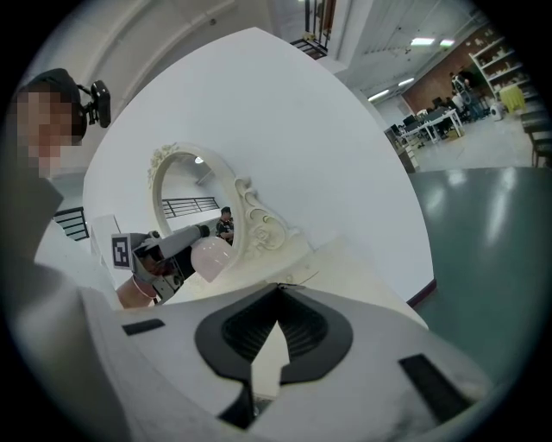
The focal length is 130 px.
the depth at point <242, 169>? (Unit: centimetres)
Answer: Roughly 48 centimetres.
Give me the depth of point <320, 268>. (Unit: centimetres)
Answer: Approximately 39 centimetres.
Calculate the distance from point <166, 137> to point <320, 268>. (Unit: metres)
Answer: Looks like 0.92 metres.
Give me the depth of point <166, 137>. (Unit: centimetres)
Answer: 48 centimetres or so.
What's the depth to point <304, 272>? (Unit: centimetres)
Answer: Roughly 37 centimetres from the viewpoint.
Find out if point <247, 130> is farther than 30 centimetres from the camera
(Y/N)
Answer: Y
